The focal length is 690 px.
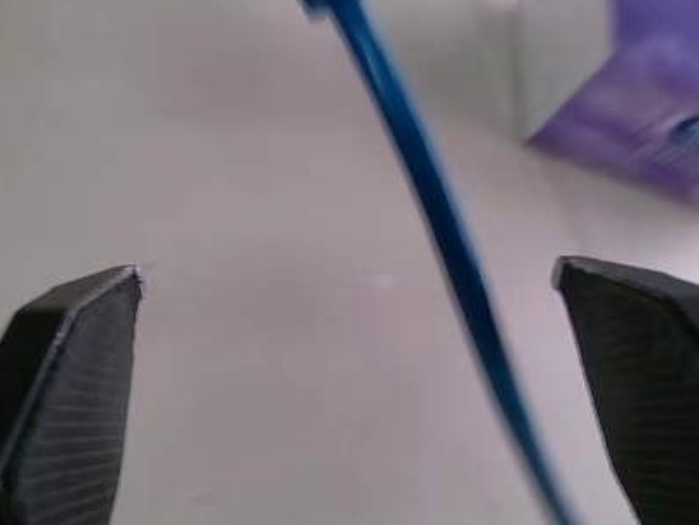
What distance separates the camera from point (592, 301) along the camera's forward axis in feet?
0.313

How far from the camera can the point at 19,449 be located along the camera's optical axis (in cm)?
5.9

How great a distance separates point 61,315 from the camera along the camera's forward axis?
2.86 inches

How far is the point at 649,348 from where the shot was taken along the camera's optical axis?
0.082 m

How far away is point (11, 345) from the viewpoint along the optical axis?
0.069m

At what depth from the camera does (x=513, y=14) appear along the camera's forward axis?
36.5 cm

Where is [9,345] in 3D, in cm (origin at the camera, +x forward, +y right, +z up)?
(6.9, -3.5, -0.9)

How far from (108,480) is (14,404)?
0.022 meters

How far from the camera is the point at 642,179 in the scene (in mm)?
338

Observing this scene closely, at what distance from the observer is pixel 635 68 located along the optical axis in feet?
0.950

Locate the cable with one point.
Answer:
[458, 258]

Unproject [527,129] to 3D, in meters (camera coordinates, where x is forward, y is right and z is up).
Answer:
(0.318, 0.080, 0.060)
